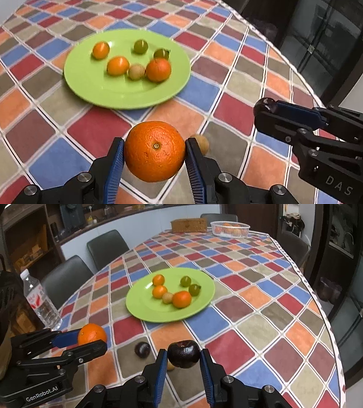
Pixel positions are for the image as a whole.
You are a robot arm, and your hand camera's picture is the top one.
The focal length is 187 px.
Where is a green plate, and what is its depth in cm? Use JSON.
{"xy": [96, 89], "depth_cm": 27.0}
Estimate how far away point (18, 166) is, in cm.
18.2
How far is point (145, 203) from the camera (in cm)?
17.8
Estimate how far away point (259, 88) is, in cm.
32.7
